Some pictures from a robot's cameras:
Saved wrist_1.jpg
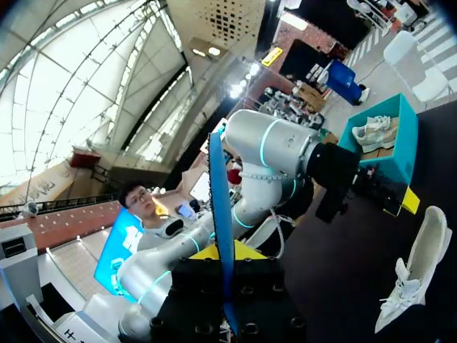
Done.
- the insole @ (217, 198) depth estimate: 9 cm
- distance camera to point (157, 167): 701 cm
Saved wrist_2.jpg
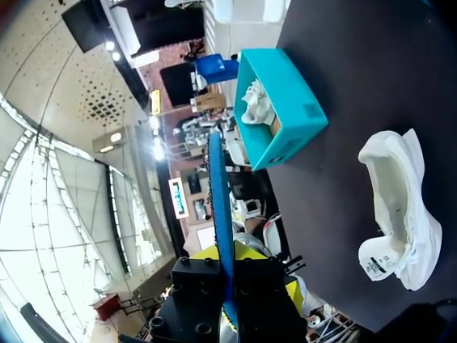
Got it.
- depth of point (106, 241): 433 cm
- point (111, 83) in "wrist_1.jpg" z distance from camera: 347 cm
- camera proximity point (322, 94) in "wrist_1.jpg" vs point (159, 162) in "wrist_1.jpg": Point (322, 94) in "wrist_1.jpg"
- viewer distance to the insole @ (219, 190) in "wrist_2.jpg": 9 cm
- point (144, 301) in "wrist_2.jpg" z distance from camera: 403 cm
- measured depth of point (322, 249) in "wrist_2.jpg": 51 cm
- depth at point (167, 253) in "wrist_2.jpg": 666 cm
